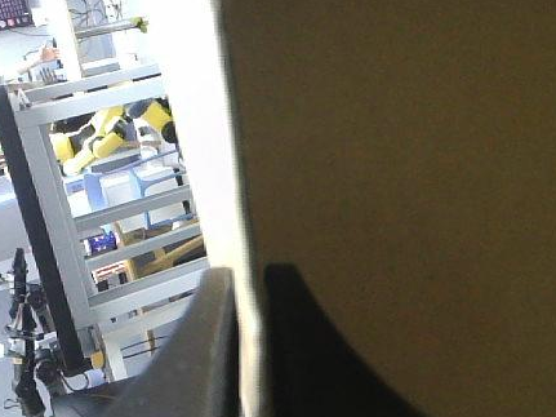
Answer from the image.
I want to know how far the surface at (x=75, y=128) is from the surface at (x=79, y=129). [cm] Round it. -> Looks like 3 cm.
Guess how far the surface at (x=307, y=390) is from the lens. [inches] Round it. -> Around 3 in.
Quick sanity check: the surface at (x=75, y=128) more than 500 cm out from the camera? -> no
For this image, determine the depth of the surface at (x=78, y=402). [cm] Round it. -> Estimated at 188 cm.
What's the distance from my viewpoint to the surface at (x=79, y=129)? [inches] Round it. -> Somewhere near 153 in.
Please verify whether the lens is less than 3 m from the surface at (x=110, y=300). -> yes
